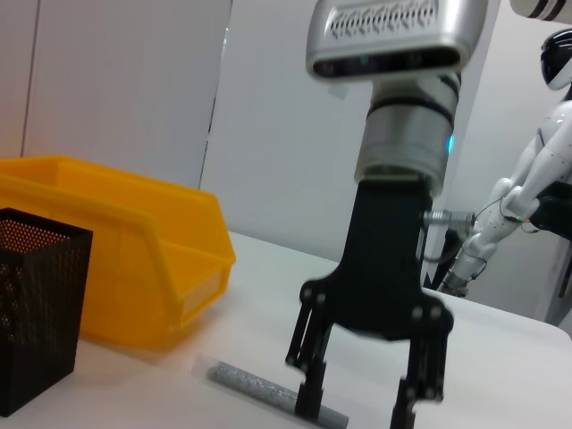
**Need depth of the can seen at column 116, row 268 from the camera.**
44.2cm

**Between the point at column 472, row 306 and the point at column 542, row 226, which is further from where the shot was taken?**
The point at column 542, row 226

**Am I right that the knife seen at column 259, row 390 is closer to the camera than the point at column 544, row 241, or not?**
Yes

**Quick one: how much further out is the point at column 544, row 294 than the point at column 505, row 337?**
132.6cm

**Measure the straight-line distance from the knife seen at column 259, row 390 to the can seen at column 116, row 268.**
14.9cm

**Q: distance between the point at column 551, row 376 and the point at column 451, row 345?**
10.5cm

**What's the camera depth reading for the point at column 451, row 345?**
61.7cm

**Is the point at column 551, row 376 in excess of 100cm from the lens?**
No

